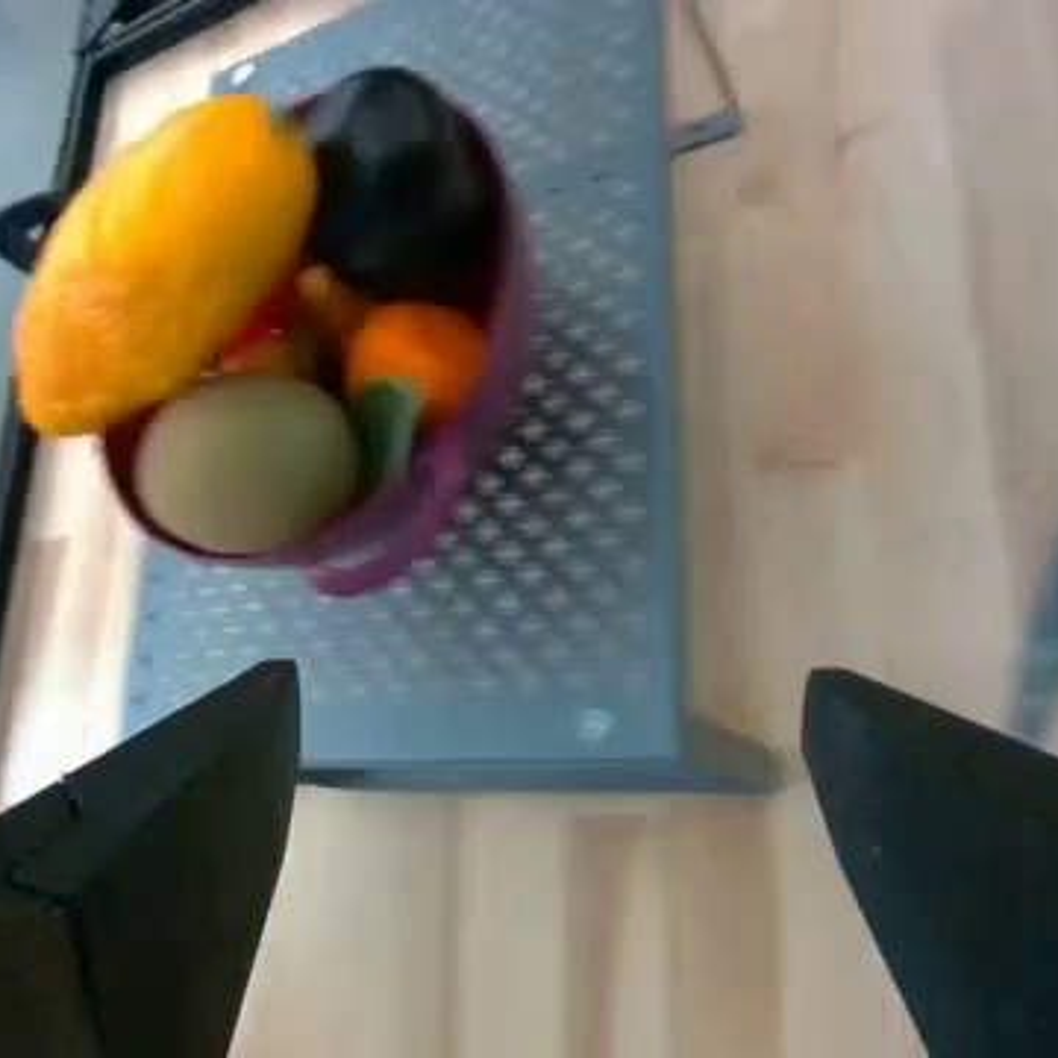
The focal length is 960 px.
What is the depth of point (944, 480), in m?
0.368
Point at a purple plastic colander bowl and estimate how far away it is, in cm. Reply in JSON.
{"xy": [362, 548], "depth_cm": 24.7}
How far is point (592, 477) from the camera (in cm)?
28.5
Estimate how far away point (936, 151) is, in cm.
40.4
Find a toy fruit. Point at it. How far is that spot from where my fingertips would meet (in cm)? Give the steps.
Where the fingertips would meet: at (555, 706), depth ~ 11.0 cm
Toy fruit: at (174, 239), depth ~ 21.8 cm
Ahead = object depth - fingertip depth = 21.8 - 11.0 = 10.8 cm
Right of the fingertips ~ -7.7 cm
Down from the fingertips ~ -8.8 cm
Straight-line distance = sqrt(ahead**2 + right**2 + down**2) = sqrt(10.8**2 + (-7.7)**2 + (-8.8)**2) = 15.9 cm
